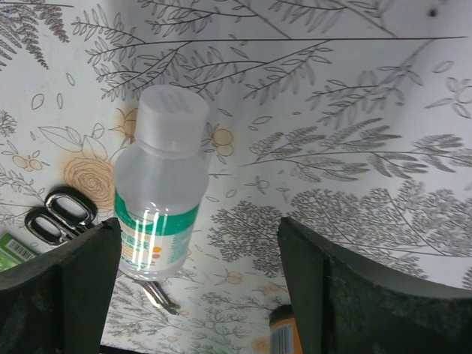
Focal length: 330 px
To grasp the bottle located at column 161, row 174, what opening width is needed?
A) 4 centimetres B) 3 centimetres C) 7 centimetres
A) 4 centimetres

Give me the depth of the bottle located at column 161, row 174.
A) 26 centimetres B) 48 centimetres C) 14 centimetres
C) 14 centimetres

